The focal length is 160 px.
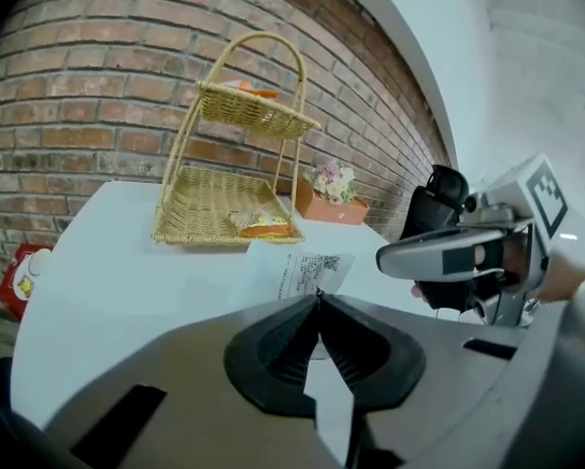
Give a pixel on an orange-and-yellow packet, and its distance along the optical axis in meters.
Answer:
(264, 227), 0.226 meters

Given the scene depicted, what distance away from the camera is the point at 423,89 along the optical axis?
0.429 meters

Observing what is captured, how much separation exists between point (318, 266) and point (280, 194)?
0.448 m

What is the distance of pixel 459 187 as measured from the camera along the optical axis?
527 mm

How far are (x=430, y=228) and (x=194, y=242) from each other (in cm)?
102.5

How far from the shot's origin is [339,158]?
55.6 cm

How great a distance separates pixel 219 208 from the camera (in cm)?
32.1

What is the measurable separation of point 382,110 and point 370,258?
1.963ft

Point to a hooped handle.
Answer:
[218, 61]

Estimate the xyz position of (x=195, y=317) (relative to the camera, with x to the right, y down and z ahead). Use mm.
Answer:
(-110, 94, 164)

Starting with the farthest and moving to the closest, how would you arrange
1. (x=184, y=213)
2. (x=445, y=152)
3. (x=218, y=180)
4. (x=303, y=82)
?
(x=445, y=152) > (x=218, y=180) > (x=184, y=213) > (x=303, y=82)

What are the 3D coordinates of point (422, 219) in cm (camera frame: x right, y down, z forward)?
(76.9, -7.3, 78.5)

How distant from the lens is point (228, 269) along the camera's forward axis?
0.236 meters

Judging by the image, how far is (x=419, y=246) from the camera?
0.337ft

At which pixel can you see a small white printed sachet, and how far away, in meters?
[303,271], 0.126 meters

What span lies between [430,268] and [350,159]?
59.8 cm

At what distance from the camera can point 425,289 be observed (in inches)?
5.16

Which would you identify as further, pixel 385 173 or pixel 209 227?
pixel 385 173

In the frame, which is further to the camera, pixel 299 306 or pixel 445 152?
pixel 445 152

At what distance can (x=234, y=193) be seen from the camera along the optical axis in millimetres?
388
